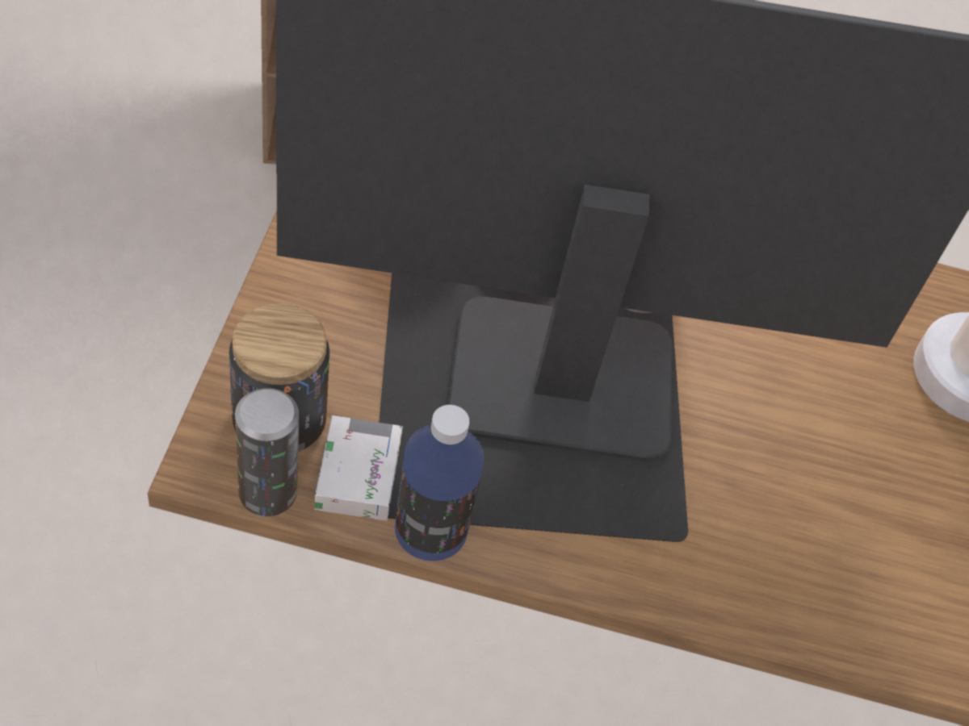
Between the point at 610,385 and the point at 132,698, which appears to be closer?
the point at 610,385

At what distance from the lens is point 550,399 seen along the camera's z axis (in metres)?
1.338

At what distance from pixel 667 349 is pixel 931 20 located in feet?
6.474

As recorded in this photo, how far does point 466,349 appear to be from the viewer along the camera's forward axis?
1362mm

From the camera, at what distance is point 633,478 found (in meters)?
1.307

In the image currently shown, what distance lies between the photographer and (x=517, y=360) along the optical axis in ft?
4.468

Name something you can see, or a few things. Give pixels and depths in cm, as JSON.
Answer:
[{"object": "monitor", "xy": [619, 182], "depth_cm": 113.6}, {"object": "box", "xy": [358, 468], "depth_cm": 124.5}]

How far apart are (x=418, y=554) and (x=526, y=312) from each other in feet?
0.996

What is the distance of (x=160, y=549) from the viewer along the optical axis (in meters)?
2.036

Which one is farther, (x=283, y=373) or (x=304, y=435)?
(x=304, y=435)

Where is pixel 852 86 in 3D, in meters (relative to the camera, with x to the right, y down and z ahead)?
(0.278, -0.209, 1.033)

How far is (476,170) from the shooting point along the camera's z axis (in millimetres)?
1140

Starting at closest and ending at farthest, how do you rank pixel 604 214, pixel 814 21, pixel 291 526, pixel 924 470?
pixel 814 21 < pixel 604 214 < pixel 291 526 < pixel 924 470

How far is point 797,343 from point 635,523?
29.9cm

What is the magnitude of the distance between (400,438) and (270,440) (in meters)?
0.188

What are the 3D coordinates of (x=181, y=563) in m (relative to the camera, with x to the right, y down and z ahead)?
(-0.450, 0.298, 2.027)

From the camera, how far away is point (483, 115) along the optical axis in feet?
3.579

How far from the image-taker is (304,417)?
4.047 feet
